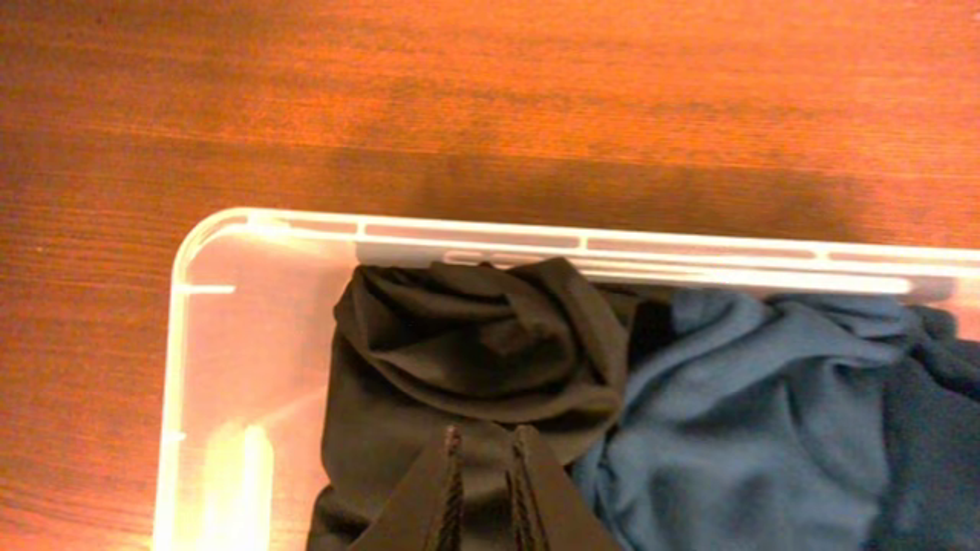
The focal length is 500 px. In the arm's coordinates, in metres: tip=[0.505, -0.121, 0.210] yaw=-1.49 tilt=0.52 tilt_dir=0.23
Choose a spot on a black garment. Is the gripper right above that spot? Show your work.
Black garment: at (481, 349)
Where the gripper would land: (514, 371)
Gap right in the picture ≈ -0.014 m
Gap up in the picture ≈ 0.009 m
Picture right, in the arm's axes = (cos(yaw), sin(yaw)) = (cos(-1.49), sin(-1.49)) = (0.081, -0.997)
Picture up, in the arm's axes = (-sin(yaw), cos(yaw)) = (0.997, 0.081)
Move = gap right × picture right + gap up × picture up = -0.014 × (0.081, -0.997) + 0.009 × (0.997, 0.081) = (0.008, 0.015) m
New position = tip + move = (0.505, -0.121) + (0.008, 0.015) = (0.513, -0.106) m
Distance to move = √(0.008² + 0.015²) = 0.017 m
Lined up (within 0.02 m)? 0.017 < 0.02, so yes
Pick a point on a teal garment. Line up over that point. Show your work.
Teal garment: at (737, 464)
Where the gripper would land: (514, 371)
Gap right in the picture ≈ 0.101 m
Gap up in the picture ≈ -0.044 m
Picture right, in the arm's axes = (cos(yaw), sin(yaw)) = (cos(-1.49), sin(-1.49)) = (0.081, -0.997)
Picture up, in the arm's axes = (-sin(yaw), cos(yaw)) = (0.997, 0.081)
Move = gap right × picture right + gap up × picture up = 0.101 × (0.081, -0.997) + (-0.044) × (0.997, 0.081) = (-0.036, -0.104) m
New position = tip + move = (0.505, -0.121) + (-0.036, -0.104) = (0.469, -0.225) m
Distance to move = √((-0.036)² + (-0.104)²) = 0.110 m
Lined up before the move (within 0.02 m)? 0.110 ≥ 0.02, so no
